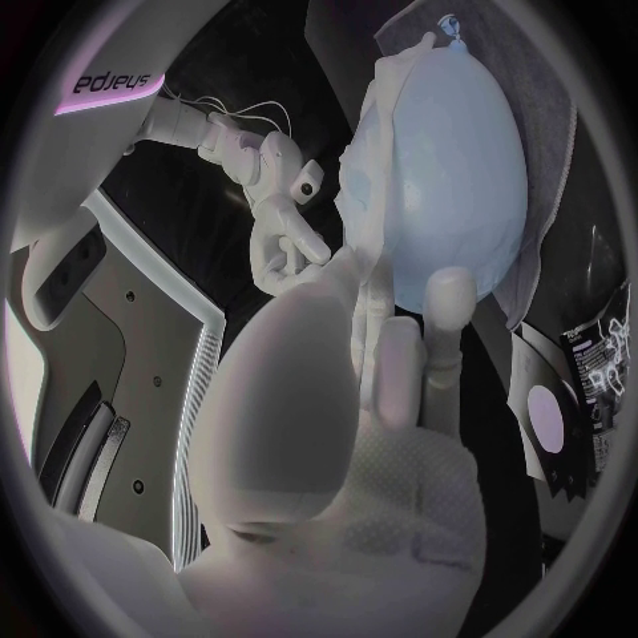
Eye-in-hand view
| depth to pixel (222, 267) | 1.43 meters. |
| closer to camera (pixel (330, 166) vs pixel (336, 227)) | Pixel (330, 166). |
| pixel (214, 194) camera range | 1.00 meters. |
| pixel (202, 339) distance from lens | 1.49 meters. |
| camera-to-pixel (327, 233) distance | 1.25 meters. |
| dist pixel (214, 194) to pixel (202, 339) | 1.06 meters. |
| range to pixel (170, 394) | 1.06 meters. |
